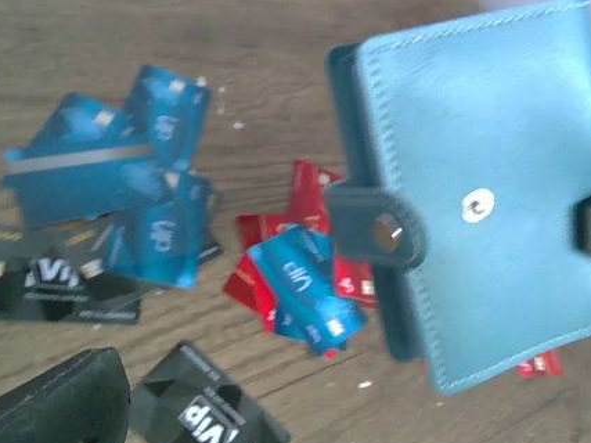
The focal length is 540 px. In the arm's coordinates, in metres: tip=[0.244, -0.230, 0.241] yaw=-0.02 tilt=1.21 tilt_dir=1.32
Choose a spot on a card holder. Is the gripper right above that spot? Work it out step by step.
Card holder: pixel (474, 126)
Where the gripper would land: below the image
Gap right in the image ≈ 0.028 m
Gap up in the image ≈ 0.073 m
Image right, in the arm's axes = (cos(yaw), sin(yaw)) = (cos(-0.02), sin(-0.02)) = (1.000, -0.020)
Image up, in the arm's axes = (-sin(yaw), cos(yaw)) = (0.020, 1.000)
Move = gap right × image right + gap up × image up = 0.028 × (1.000, -0.020) + 0.073 × (0.020, 1.000) = (0.029, 0.072) m
Target = tip + move = (0.244, -0.230) + (0.029, 0.072) = (0.273, -0.158) m
Distance to move = √(0.029² + 0.072²) = 0.078 m
Lined up (within 0.02 m)? 0.078 ≥ 0.02, so no
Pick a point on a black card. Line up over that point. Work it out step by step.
Black card: pixel (216, 435)
Where the gripper would land: below the image
Gap right in the image ≈ 0.039 m
Gap up in the image ≈ 0.052 m
Image right, in the arm's axes = (cos(yaw), sin(yaw)) = (cos(-0.02), sin(-0.02)) = (1.000, -0.020)
Image up, in the arm's axes = (-sin(yaw), cos(yaw)) = (0.020, 1.000)
Move = gap right × image right + gap up × image up = 0.039 × (1.000, -0.020) + 0.052 × (0.020, 1.000) = (0.040, 0.051) m
Target = tip + move = (0.244, -0.230) + (0.040, 0.051) = (0.284, -0.179) m
Distance to move = √(0.040² + 0.051²) = 0.065 m
Lined up already (within 0.02 m)? 0.065 ≥ 0.02, so no
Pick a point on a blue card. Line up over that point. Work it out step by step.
Blue card: pixel (166, 105)
Where the gripper would land: below the image
Gap right in the image ≈ -0.041 m
Gap up in the image ≈ 0.265 m
Image right, in the arm's axes = (cos(yaw), sin(yaw)) = (cos(-0.02), sin(-0.02)) = (1.000, -0.020)
Image up, in the arm's axes = (-sin(yaw), cos(yaw)) = (0.020, 1.000)
Move = gap right × image right + gap up × image up = -0.041 × (1.000, -0.020) + 0.265 × (0.020, 1.000) = (-0.036, 0.266) m
Target = tip + move = (0.244, -0.230) + (-0.036, 0.266) = (0.208, 0.036) m
Distance to move = √((-0.036)² + 0.266²) = 0.268 m
Lined up already (within 0.02 m)? 0.268 ≥ 0.02, so no
